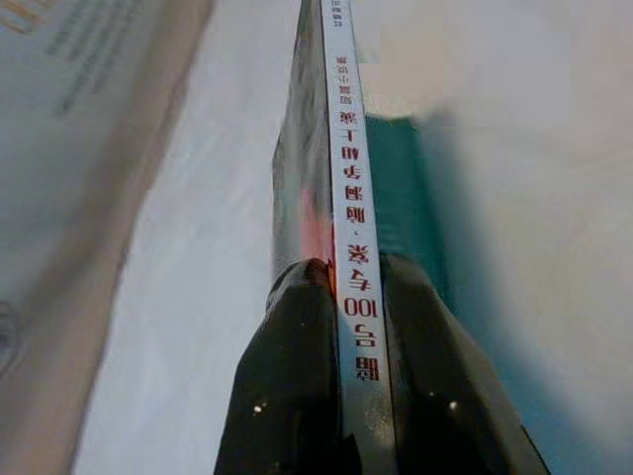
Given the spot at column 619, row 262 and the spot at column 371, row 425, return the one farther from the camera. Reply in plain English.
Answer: I'd go with the spot at column 619, row 262.
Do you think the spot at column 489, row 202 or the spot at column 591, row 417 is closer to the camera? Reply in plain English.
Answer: The spot at column 591, row 417 is closer to the camera.
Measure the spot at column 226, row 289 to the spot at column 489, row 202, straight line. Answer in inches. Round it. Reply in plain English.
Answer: Best guess: 7 in.
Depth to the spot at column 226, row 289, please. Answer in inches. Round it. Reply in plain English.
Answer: Approximately 10 in.
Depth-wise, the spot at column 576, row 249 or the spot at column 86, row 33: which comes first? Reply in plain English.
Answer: It looks like the spot at column 576, row 249 is nearer.
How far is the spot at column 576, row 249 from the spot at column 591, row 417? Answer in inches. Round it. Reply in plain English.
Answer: Around 2 in, point to point.
